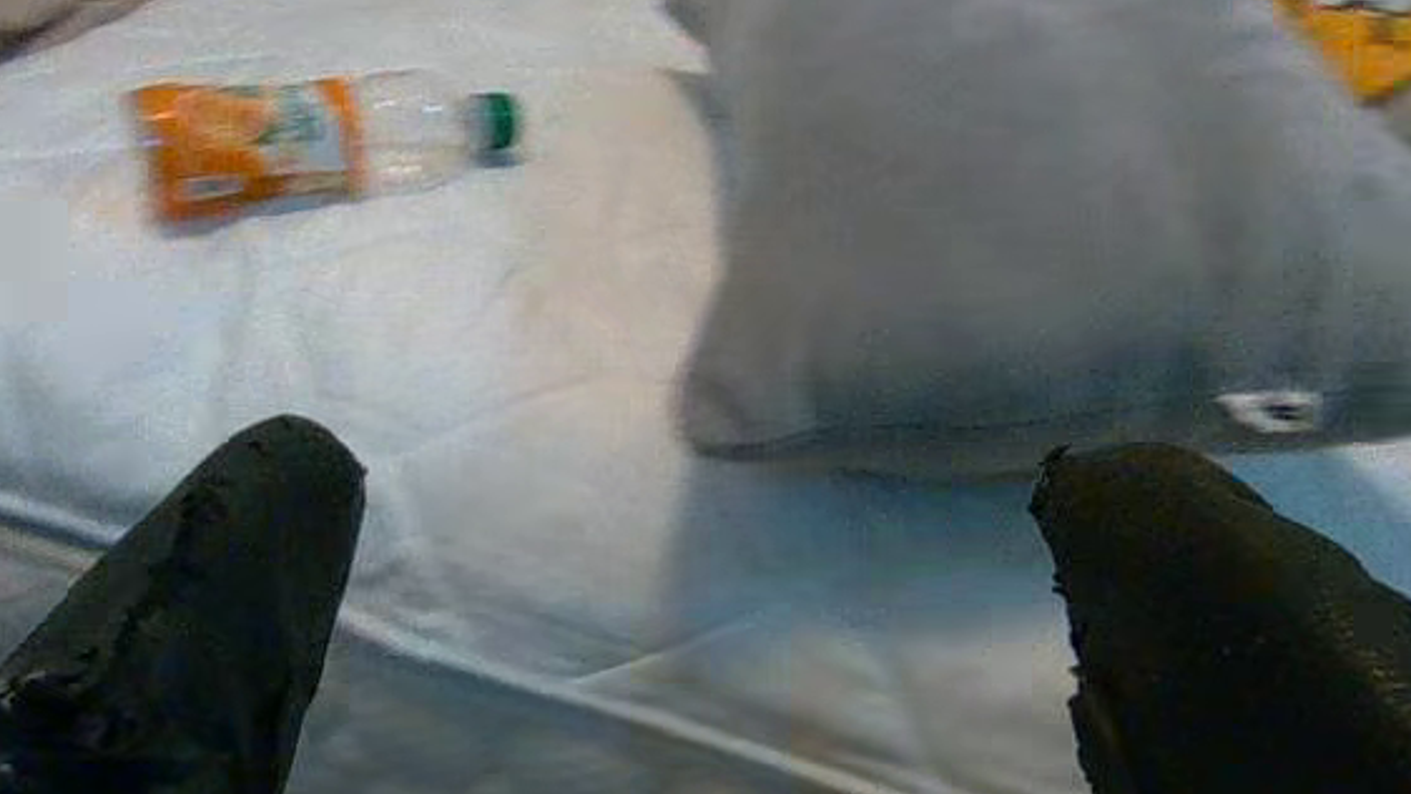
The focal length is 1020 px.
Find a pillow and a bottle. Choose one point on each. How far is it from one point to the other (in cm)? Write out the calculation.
Pillow: pixel (1033, 177), depth: about 28.4 cm
Bottle: pixel (307, 139), depth: about 46.0 cm
Difference in the image plane: about 26.3 cm
Depth difference = 46.0 - 28.4 = 17.6 cm
Distance = sqrt(difference in the image plane^2 + depth difference^2) = sqrt(26.3^2 + 17.6^2) = 31.6 cm
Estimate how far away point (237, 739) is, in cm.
7.1
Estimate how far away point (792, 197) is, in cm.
33.0
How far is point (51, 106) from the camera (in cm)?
55.7
